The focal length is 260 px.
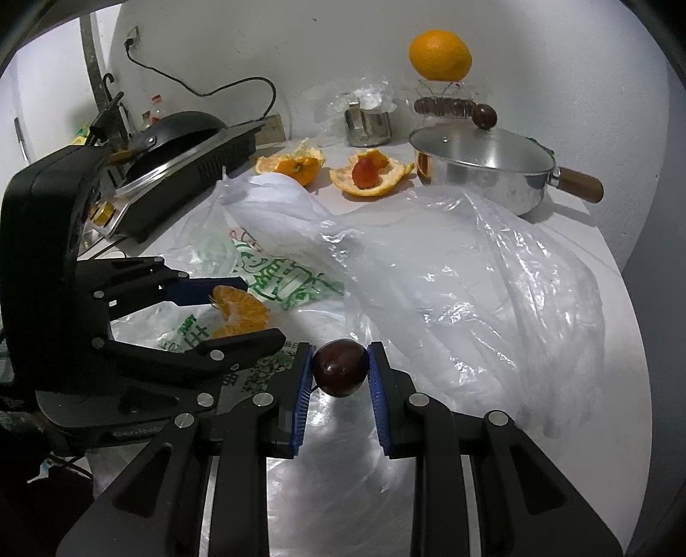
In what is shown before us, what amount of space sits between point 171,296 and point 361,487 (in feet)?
0.518

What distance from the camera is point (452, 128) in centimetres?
24.3

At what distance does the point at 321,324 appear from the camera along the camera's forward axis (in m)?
0.183

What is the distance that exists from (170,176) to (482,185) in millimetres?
432

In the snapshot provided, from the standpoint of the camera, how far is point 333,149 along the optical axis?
47.4 cm

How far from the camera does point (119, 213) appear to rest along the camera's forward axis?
285mm

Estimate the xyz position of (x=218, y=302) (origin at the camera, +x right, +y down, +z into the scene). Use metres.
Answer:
(-0.080, 0.015, 0.162)

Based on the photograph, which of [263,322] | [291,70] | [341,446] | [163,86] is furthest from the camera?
[163,86]

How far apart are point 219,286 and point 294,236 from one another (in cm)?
6.1

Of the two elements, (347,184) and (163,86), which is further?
(163,86)

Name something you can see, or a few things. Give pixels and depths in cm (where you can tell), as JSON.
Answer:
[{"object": "lidded steel pot", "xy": [480, 167], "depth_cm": 19.3}, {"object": "small dark red round fruit", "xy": [341, 373], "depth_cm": 10.3}, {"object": "whole orange", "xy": [440, 55]}, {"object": "black cooker", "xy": [185, 150], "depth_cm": 39.6}, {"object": "steel cup", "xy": [369, 124], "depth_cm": 41.0}]

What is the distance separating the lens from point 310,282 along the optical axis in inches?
8.25

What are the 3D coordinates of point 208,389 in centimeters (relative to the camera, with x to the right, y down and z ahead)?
(-5.7, 4.8, 9.8)

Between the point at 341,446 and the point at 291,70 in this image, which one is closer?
the point at 341,446

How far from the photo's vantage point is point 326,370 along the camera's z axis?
0.104 m

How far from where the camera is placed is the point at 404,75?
39.5cm

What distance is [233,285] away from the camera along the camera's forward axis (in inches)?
6.90

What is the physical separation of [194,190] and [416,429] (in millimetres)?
506
